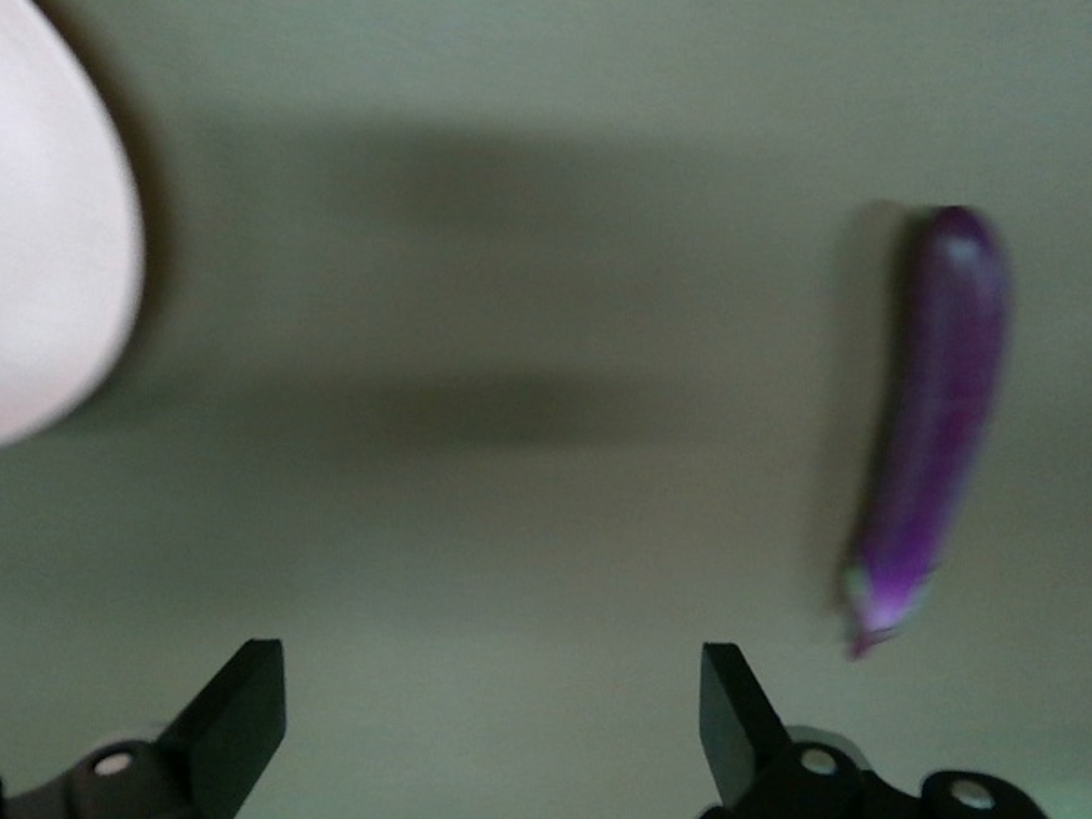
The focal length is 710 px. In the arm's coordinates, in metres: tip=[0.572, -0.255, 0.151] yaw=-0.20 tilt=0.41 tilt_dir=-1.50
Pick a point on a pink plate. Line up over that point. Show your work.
Pink plate: pixel (48, 224)
Going straight down, the gripper lands at: (471, 368)
Offset right in the picture ~ -0.147 m
Offset up in the picture ~ 0.071 m
Picture right, in the arm's axes = (cos(yaw), sin(yaw)) = (cos(-0.20), sin(-0.20)) = (0.980, -0.199)
Picture up, in the arm's axes = (-sin(yaw), cos(yaw)) = (0.199, 0.980)
Move = offset right * picture right + offset up * picture up = -0.147 * (0.980, -0.199) + 0.071 * (0.199, 0.980) = (-0.130, 0.099) m
New position = tip + move = (0.572, -0.255) + (-0.130, 0.099) = (0.442, -0.156) m
Length of the move = sqrt((-0.130)**2 + 0.099**2) = 0.163 m
Lined up before the move (within 0.02 m)? 0.163 >= 0.02, so no
